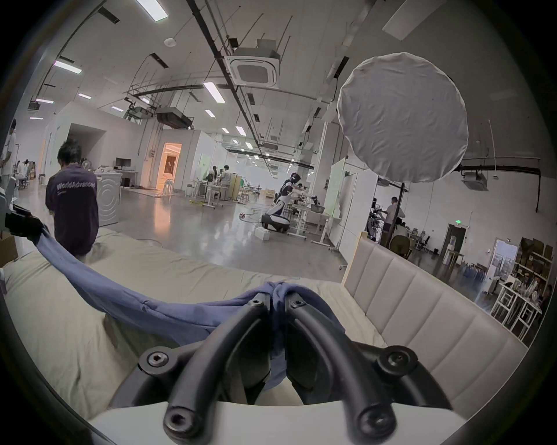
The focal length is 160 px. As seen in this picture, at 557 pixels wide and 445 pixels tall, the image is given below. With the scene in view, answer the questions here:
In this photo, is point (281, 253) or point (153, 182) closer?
point (281, 253)

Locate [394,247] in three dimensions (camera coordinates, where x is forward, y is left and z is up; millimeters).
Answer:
(2693, -2262, -489)

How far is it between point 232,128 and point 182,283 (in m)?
7.900

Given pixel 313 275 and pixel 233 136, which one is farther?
pixel 233 136

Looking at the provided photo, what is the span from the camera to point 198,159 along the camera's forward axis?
639.3cm

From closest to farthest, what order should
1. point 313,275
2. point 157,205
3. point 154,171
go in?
1. point 313,275
2. point 157,205
3. point 154,171

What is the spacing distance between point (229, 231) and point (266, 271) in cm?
158.6

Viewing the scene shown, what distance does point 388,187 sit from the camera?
7828 millimetres

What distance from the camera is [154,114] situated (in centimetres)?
480.2

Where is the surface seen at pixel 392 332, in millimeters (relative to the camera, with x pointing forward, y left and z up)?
(482, -477, -460)

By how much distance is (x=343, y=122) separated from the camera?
90.2 cm

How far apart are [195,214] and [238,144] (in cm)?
487.1

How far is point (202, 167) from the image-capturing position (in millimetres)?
6680

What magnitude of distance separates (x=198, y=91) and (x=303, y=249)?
725.4cm

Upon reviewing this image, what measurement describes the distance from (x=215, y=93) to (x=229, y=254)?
4.368 metres

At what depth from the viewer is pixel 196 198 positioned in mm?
5999

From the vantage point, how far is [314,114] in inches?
219.55

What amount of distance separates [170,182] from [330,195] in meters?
5.992

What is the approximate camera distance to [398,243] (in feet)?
8.710

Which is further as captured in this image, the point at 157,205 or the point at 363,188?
the point at 157,205

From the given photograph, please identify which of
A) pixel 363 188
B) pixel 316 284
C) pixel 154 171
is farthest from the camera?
pixel 154 171

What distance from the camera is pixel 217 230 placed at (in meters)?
3.234

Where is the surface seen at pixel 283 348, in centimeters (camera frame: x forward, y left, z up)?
(8.6, -0.3, -8.1)
